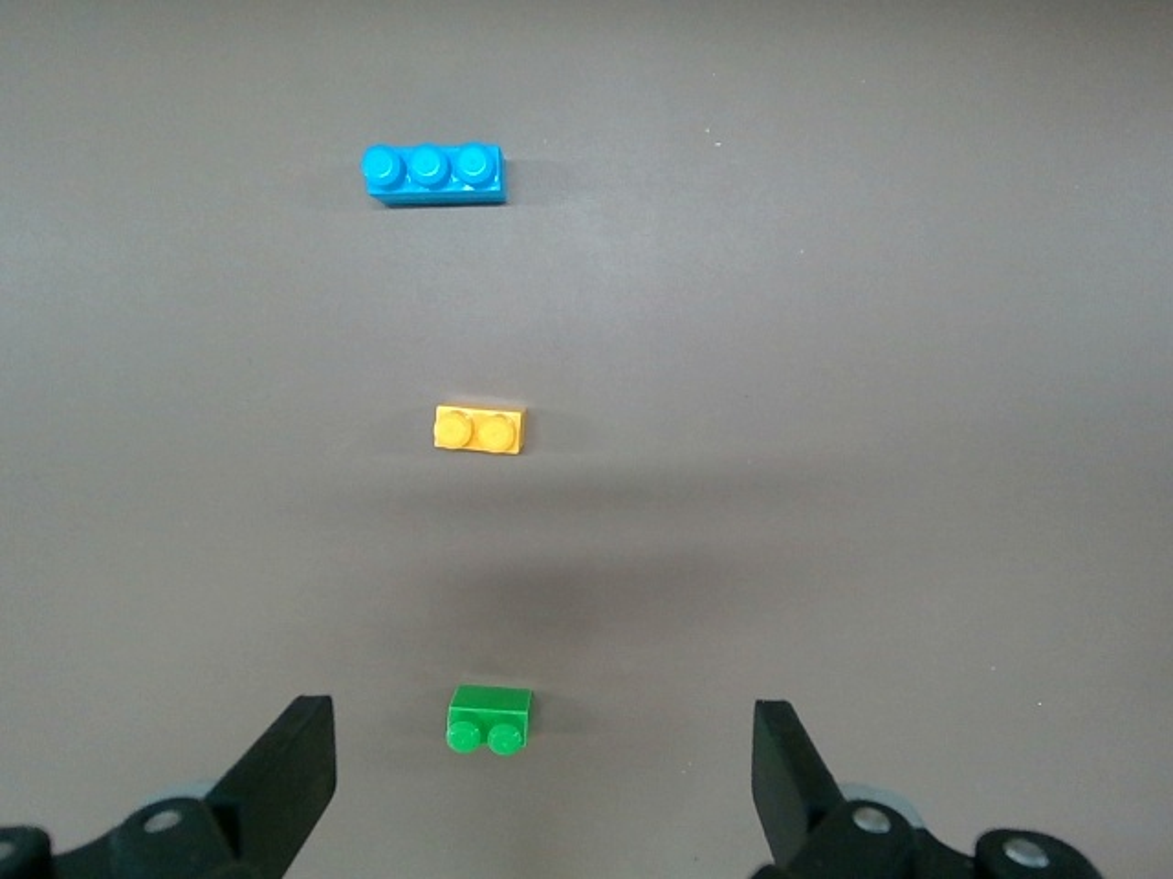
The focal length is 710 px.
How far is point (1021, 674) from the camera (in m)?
0.59
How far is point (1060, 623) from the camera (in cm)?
58.8
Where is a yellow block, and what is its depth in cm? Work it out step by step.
Position in the image: (495, 431)
Edges: (435, 427), (522, 432)
Span in the image = √((522 - 435)² + (432 - 427)²) = 87 px
Actual span ≈ 6.4 cm
Depth = focal length · actual span / span in the image = 710 · 6.4 / 87 = 52.2 cm
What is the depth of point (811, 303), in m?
0.55
